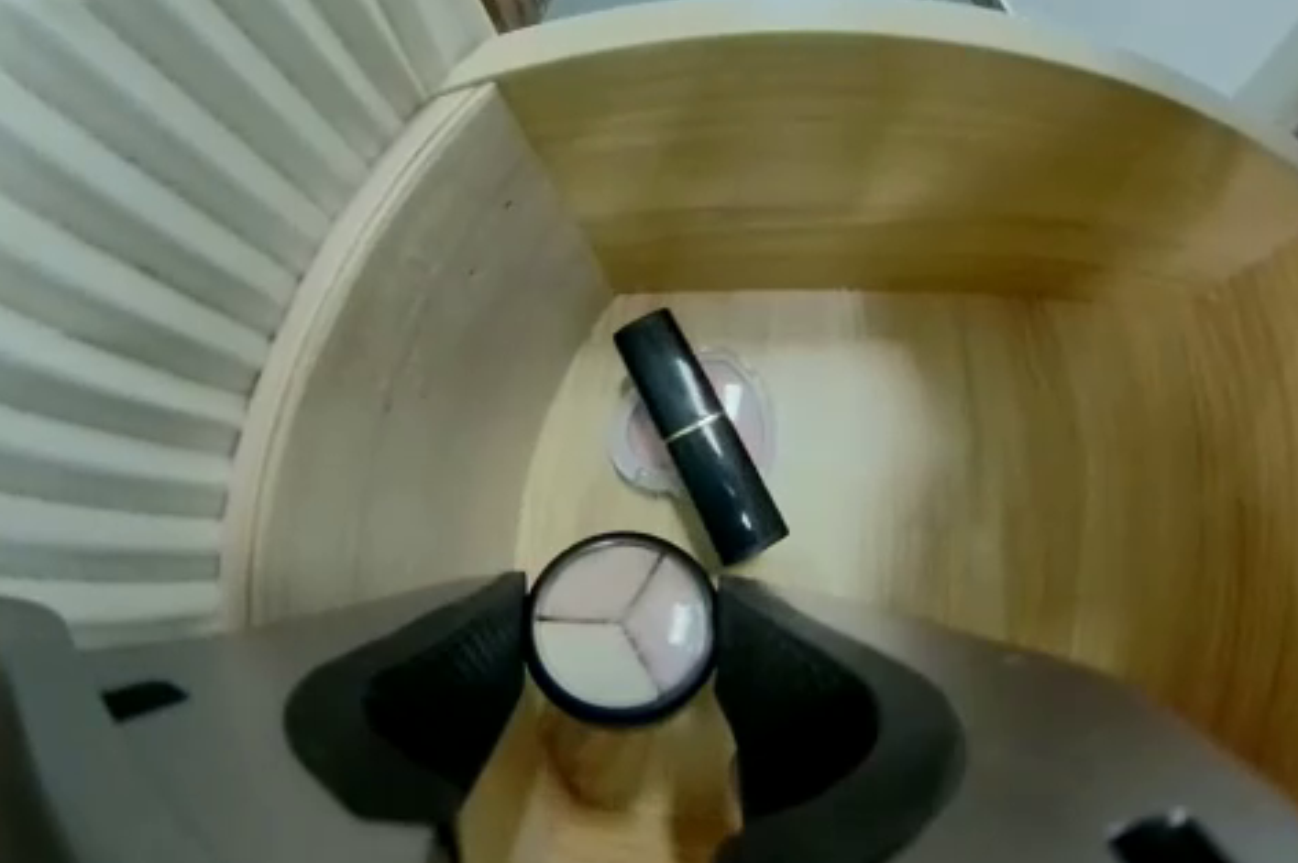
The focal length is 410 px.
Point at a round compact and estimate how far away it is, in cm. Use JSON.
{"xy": [622, 630], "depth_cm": 9.1}
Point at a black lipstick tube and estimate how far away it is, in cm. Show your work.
Pixel: (697, 438)
Endpoints: (639, 320), (758, 552)
Apparent size = √((758 - 639)² + (552 - 320)²) = 261 px
True size ≈ 8.0 cm
Distance from the camera = focal length · true size / apparent size = 410 · 8.0 / 261 = 12.6 cm
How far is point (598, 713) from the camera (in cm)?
8.1
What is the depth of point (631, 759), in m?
0.112
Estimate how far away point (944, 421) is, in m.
0.118
